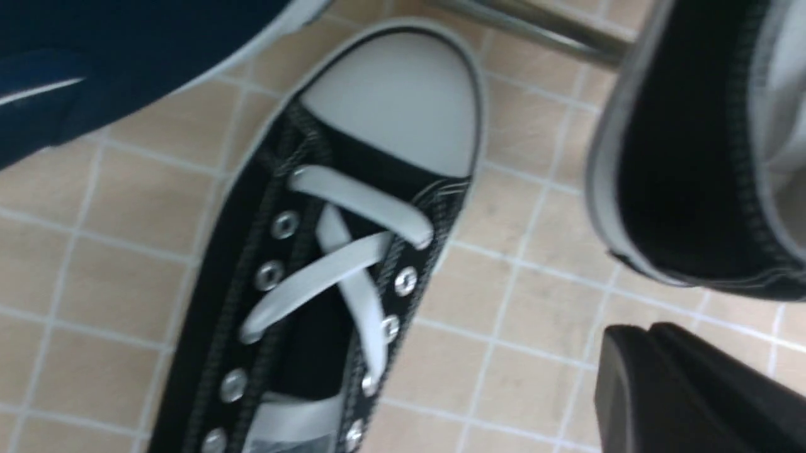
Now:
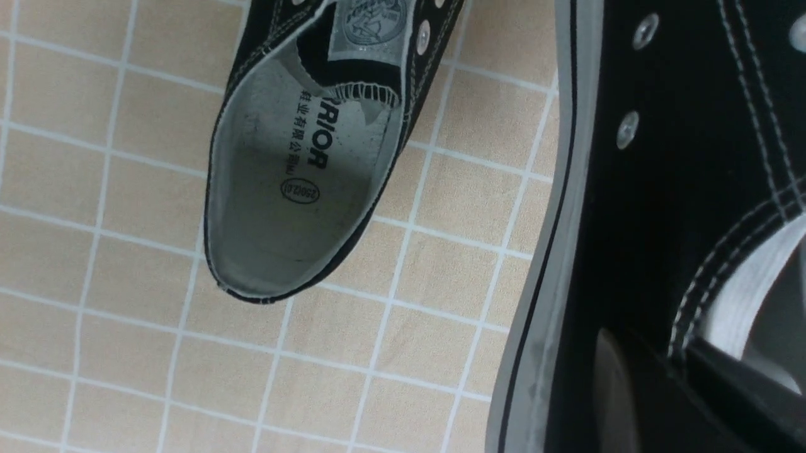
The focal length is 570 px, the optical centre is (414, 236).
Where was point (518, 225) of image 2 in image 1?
out of view
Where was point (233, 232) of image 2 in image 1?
out of view
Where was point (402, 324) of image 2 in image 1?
out of view
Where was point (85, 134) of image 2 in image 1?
out of view
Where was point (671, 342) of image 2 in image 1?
on the gripper
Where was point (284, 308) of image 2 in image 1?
out of view
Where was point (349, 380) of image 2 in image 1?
out of view
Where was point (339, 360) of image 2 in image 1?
out of view
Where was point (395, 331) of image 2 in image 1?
out of view
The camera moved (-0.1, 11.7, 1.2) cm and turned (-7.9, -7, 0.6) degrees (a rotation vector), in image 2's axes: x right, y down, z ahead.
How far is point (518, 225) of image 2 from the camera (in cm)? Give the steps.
Same point in image 1: out of view, so can't triangulate
Depth by eye ≈ 28.4 cm
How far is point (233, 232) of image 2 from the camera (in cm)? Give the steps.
Same point in image 1: out of view, so can't triangulate
Depth by eye ≈ 23.4 cm
